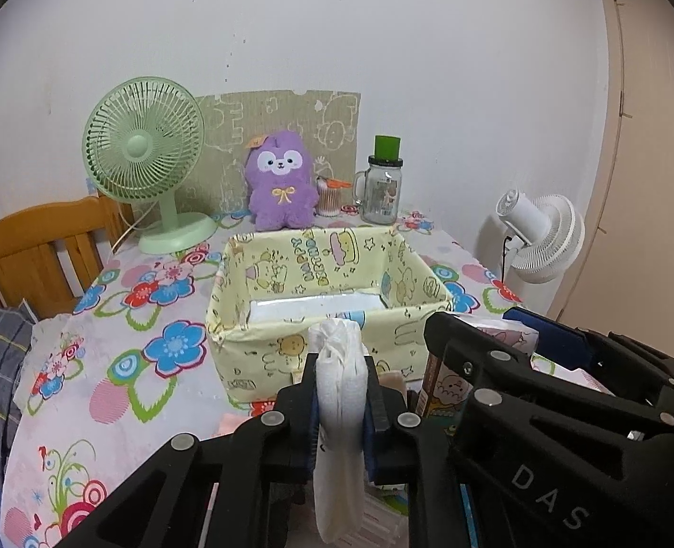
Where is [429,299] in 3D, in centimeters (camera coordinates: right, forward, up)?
(8.4, 25.6, -2.3)

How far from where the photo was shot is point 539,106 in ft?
2.208

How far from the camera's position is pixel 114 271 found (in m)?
0.421

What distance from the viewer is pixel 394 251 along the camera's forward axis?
0.332m

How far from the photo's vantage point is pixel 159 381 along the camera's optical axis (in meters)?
0.248

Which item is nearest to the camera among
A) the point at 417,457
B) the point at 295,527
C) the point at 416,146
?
the point at 417,457

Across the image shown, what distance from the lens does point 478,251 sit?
918 mm

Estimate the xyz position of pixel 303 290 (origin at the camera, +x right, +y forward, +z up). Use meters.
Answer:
(-0.041, 0.355, -0.021)

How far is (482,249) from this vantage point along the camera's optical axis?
91.7 centimetres

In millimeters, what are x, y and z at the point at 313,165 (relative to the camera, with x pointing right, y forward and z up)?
(-55, 656, 256)

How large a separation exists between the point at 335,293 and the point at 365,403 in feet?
0.915

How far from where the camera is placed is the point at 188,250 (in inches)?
19.47

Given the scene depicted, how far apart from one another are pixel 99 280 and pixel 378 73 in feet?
2.396

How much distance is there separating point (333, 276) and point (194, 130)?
1.058 feet

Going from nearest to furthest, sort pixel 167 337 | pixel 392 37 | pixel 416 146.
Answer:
pixel 167 337 → pixel 392 37 → pixel 416 146

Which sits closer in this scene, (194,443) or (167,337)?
(194,443)

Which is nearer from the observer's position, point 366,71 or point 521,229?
point 366,71

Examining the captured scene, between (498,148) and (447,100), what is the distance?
23.7 cm

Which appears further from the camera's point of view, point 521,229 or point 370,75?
point 521,229

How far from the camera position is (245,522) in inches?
1.47

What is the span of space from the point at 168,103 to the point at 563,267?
36.89 inches

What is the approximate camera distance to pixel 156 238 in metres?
0.493

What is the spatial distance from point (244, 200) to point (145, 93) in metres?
0.371
